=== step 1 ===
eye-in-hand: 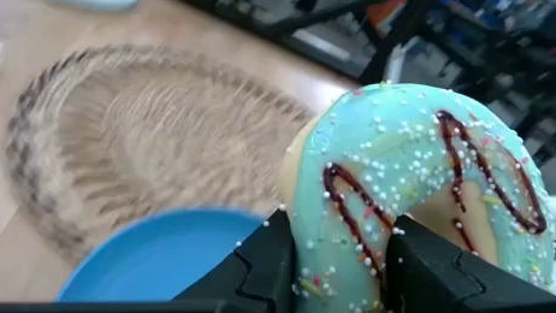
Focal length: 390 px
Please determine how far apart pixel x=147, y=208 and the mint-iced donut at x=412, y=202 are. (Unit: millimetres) 249 millimeters
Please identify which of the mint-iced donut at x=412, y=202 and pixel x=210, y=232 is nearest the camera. the mint-iced donut at x=412, y=202
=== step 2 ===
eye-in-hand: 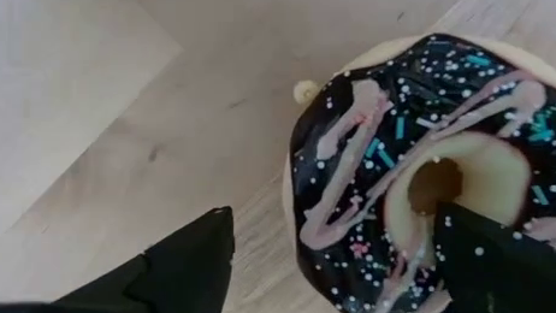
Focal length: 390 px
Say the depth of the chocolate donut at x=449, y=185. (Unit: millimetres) 98 millimeters
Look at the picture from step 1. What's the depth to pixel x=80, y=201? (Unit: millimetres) 280 millimeters
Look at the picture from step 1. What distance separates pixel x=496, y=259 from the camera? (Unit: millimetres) 95 millimeters
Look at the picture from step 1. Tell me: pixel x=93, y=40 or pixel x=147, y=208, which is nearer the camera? pixel x=147, y=208
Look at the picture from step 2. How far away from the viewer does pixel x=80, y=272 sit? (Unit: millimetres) 133 millimeters
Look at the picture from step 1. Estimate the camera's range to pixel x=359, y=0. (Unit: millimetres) 693 millimeters
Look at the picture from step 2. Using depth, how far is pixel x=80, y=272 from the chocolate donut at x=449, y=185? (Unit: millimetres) 119 millimeters
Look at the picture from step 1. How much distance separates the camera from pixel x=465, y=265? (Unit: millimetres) 67 millimeters
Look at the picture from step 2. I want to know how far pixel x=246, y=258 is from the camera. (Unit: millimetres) 126 millimeters
